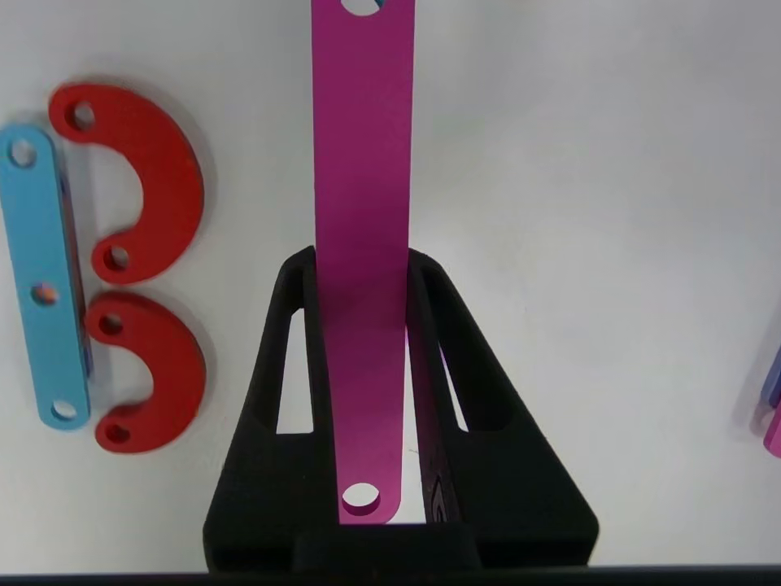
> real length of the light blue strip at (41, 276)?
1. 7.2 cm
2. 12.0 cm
2
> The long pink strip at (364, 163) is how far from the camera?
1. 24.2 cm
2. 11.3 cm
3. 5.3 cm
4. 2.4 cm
2
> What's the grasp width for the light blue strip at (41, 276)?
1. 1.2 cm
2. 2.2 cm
2
